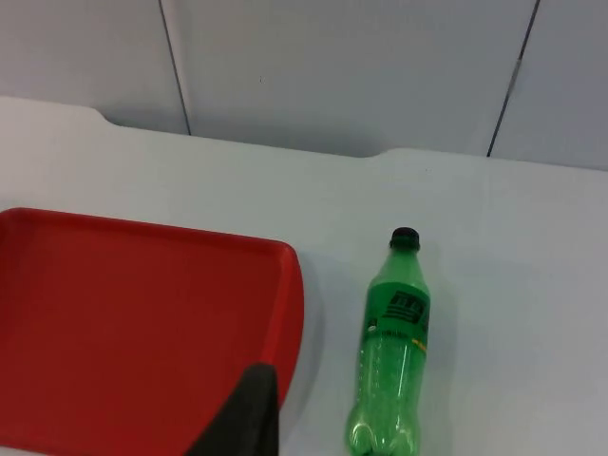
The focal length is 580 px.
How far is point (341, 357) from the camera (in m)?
0.561
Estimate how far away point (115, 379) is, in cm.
54.9
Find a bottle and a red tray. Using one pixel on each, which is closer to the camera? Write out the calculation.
Bottle: pixel (383, 427), depth: about 47.1 cm
Red tray: pixel (134, 323), depth: about 58.6 cm
Comparison: 47.1 < 58.6
Closer to the camera: bottle
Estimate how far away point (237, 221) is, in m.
0.669
